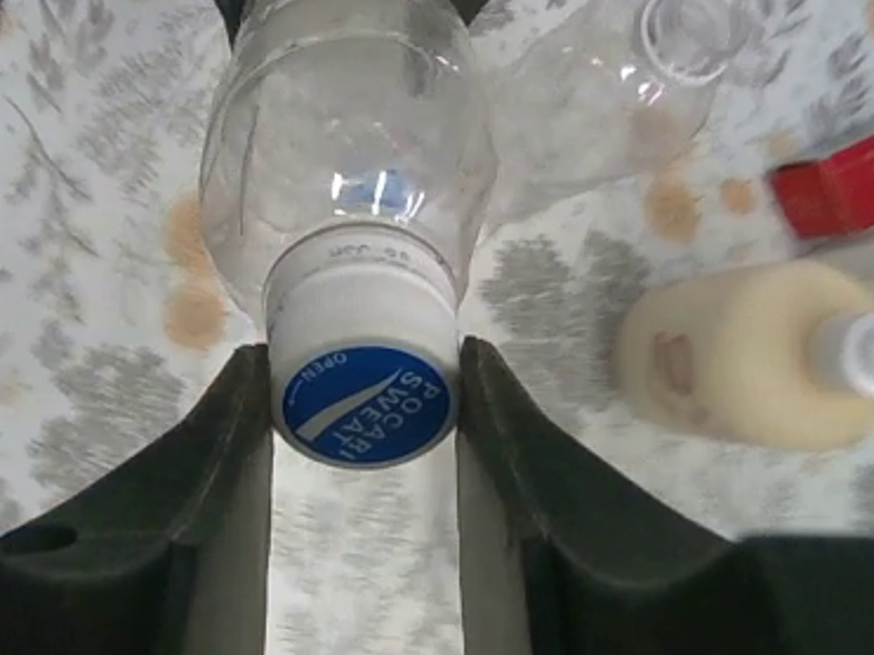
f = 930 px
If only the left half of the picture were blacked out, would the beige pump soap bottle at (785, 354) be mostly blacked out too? No.
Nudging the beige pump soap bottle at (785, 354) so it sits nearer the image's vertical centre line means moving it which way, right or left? Left.
